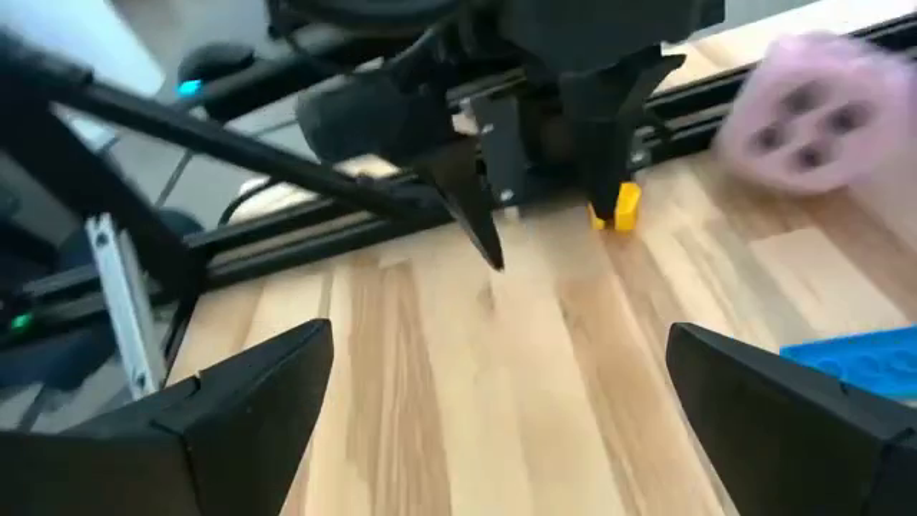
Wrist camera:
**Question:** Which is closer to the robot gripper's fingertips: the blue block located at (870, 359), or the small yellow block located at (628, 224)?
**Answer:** The blue block

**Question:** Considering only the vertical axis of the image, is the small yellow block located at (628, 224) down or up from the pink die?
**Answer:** Down

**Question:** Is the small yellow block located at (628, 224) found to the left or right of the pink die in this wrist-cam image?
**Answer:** Left

